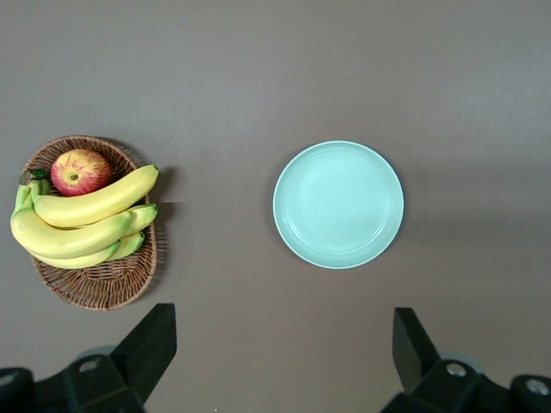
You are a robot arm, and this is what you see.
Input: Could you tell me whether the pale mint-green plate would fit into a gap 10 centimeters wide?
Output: no
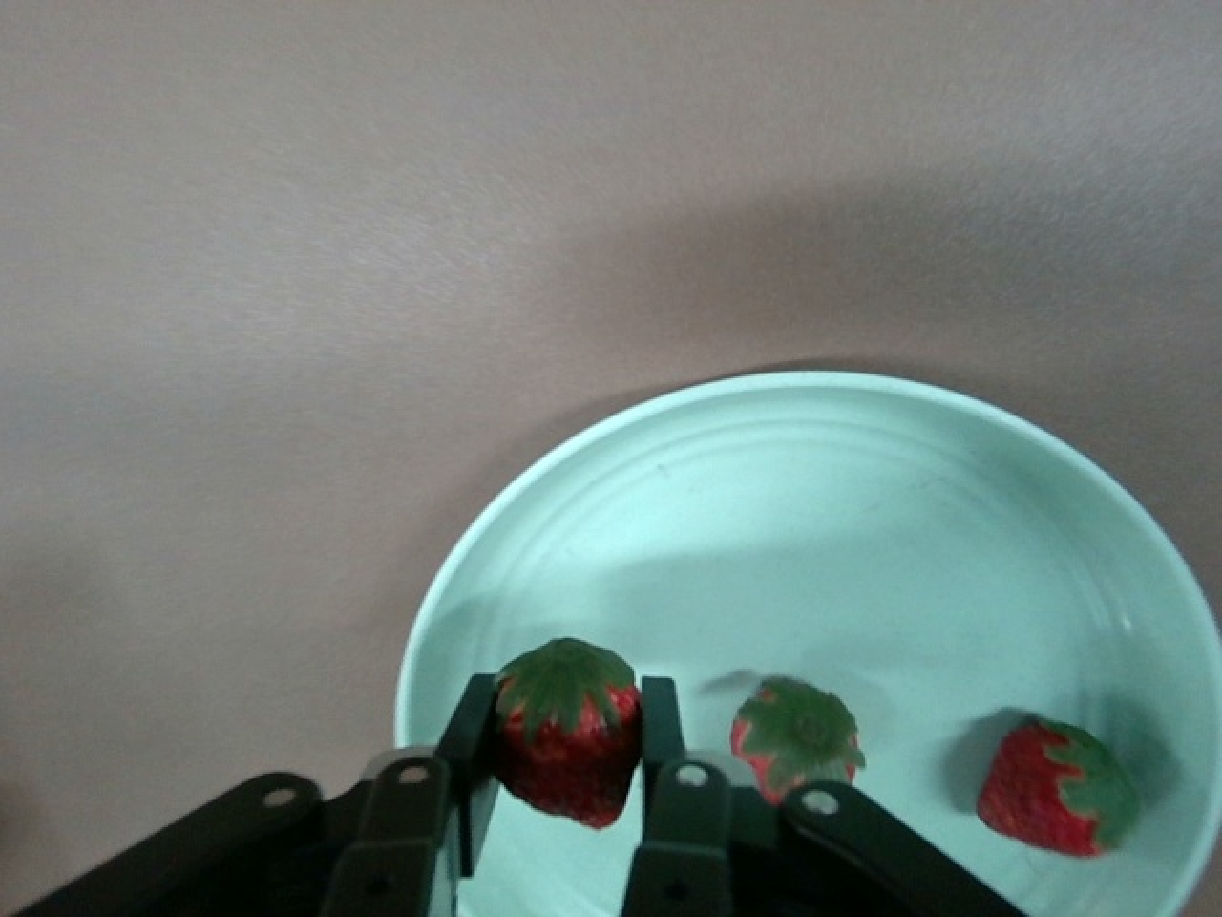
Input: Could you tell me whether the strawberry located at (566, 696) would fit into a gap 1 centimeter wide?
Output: no
